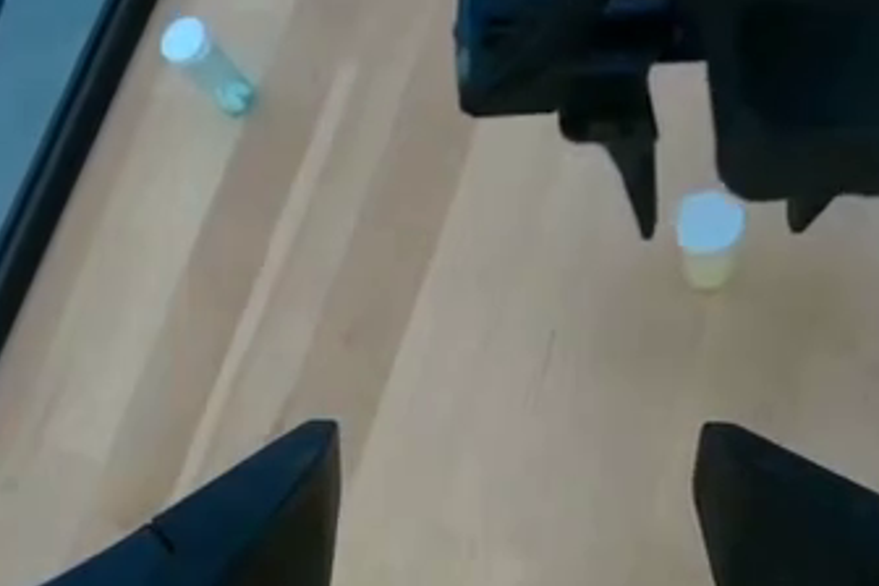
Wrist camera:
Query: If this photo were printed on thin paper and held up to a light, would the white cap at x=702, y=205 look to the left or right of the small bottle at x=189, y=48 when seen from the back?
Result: Left
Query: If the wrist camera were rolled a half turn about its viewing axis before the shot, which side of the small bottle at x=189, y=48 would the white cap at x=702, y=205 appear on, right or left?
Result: Left
